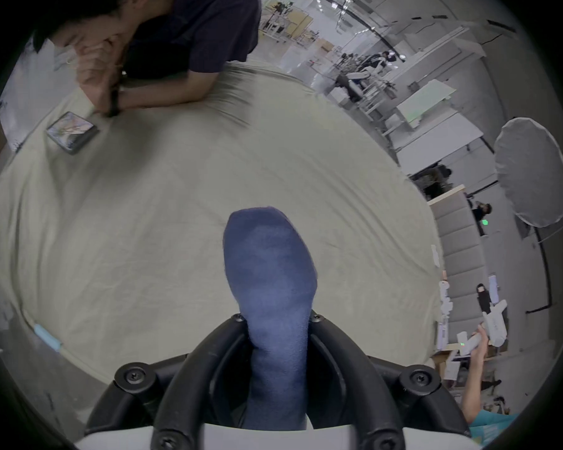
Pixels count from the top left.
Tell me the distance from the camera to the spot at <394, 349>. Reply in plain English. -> Depth: 363 mm.
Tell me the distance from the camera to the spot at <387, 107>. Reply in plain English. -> Depth: 3658 mm.
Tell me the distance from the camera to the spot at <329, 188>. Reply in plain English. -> Depth: 432 mm.
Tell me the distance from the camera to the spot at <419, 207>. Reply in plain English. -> Depth: 940 mm.
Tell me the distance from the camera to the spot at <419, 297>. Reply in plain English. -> Depth: 543 mm.
